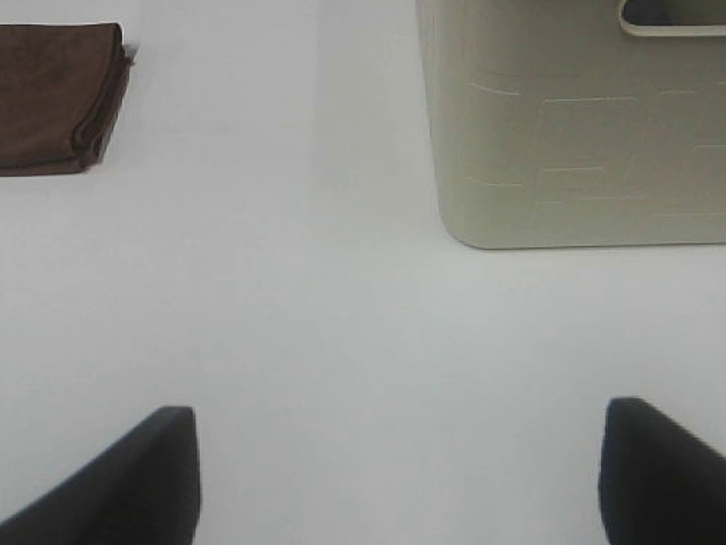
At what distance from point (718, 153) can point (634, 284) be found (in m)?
0.095

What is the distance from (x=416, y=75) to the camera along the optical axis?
58.5 centimetres

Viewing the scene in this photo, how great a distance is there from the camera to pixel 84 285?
0.454 m

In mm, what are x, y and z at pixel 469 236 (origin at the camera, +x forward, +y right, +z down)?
(454, 68, -23)

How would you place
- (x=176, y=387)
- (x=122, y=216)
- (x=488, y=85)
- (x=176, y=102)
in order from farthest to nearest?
(x=176, y=102) → (x=122, y=216) → (x=176, y=387) → (x=488, y=85)

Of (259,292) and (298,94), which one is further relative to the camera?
(298,94)

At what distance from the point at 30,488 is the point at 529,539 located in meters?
0.248

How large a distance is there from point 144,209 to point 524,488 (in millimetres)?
305

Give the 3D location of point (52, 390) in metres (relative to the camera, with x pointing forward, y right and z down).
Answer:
(0.407, -0.170, 0.065)

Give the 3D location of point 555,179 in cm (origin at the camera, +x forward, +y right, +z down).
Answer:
(40.2, 10.9, -5.3)

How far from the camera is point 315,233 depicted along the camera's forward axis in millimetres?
477

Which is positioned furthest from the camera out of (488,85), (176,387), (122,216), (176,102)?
(176,102)

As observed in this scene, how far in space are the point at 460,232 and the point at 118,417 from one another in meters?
0.227

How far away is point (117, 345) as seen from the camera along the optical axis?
0.425 metres

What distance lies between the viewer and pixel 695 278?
0.444 m

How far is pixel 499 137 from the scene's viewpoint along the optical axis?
379mm

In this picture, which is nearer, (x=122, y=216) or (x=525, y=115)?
(x=525, y=115)

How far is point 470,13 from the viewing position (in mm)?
330

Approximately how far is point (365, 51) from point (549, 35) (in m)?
0.306

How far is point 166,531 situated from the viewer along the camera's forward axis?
0.342ft

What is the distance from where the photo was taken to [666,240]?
0.450 metres

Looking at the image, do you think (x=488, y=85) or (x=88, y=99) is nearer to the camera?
(x=488, y=85)

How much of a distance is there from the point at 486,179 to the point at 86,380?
25.0 cm
